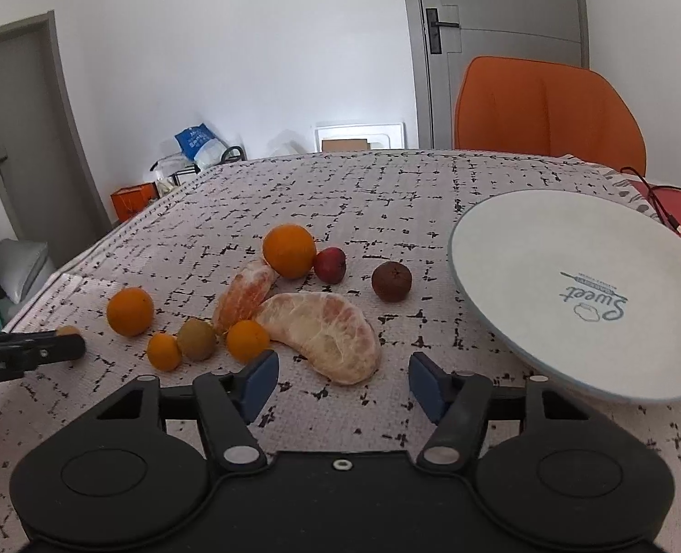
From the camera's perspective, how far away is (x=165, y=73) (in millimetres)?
1661

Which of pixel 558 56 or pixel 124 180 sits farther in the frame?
pixel 124 180

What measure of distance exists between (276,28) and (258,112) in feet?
1.659

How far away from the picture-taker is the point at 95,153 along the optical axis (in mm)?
2040

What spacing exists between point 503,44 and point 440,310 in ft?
5.319

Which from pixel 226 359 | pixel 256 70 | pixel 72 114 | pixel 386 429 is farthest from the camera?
pixel 72 114

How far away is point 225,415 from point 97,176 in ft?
9.628

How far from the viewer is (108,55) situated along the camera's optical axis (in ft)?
5.258

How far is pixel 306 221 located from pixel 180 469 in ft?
0.928

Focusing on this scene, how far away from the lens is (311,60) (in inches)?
58.38

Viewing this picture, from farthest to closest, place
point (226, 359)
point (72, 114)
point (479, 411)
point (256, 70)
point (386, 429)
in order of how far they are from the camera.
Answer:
point (72, 114) > point (256, 70) > point (226, 359) > point (386, 429) > point (479, 411)

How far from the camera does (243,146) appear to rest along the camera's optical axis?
1.878 meters

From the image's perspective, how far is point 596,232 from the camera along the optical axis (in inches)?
8.48

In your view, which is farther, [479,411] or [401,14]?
[401,14]

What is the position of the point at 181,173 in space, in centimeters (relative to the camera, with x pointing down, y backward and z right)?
(-63.9, -189.3, -99.0)

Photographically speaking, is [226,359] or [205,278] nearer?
[226,359]

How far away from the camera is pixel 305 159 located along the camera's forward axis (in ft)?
1.671

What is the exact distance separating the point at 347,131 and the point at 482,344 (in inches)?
65.59

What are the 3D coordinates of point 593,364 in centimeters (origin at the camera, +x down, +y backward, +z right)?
(4.8, -14.2, 13.6)

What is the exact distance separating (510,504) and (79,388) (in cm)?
25.9

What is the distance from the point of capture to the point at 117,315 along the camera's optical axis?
0.205m

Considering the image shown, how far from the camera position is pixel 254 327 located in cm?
18.7

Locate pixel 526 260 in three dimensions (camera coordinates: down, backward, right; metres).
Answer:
(-0.011, -0.219, 0.134)
